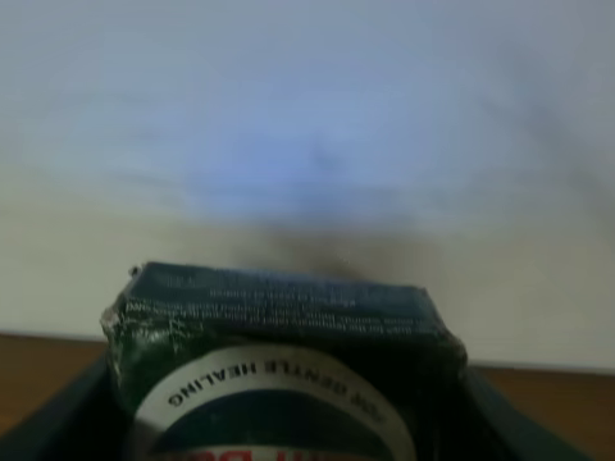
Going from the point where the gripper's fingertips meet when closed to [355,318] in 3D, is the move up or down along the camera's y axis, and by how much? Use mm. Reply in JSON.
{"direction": "up", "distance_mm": 19}

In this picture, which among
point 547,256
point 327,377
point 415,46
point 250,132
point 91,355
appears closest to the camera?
point 327,377

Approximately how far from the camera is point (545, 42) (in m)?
0.134

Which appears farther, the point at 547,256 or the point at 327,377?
the point at 547,256

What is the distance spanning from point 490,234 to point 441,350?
5.48 inches

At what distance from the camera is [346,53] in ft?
0.442

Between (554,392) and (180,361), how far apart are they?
286 mm

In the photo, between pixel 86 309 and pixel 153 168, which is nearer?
pixel 153 168

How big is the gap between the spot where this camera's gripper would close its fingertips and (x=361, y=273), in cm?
13.1

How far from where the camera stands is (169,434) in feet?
0.230

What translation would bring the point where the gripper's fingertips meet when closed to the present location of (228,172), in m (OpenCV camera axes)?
(-0.023, -0.058, 0.075)

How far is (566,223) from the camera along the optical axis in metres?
0.192

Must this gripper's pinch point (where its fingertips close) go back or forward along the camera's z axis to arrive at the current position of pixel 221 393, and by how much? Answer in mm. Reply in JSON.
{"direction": "back", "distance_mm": 26}

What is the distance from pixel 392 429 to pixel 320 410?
0.045 feet

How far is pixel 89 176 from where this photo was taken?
0.554 ft

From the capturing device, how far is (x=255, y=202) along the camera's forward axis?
0.596 feet

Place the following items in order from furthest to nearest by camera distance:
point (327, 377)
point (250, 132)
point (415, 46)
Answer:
point (250, 132) → point (415, 46) → point (327, 377)

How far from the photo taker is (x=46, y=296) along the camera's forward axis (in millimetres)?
235

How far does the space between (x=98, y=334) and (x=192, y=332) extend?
0.796 feet

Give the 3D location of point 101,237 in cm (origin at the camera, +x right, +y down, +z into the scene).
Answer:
(-10.3, 0.4, 19.8)

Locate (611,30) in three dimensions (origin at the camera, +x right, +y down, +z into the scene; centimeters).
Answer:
(9.0, -6.0, 13.3)

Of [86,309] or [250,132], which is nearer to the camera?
[250,132]

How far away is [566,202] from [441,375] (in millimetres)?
142

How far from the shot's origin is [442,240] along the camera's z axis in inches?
7.85

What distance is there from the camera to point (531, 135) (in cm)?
15.8

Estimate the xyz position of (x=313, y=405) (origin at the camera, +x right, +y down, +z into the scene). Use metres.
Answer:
(0.001, 0.029, 0.070)
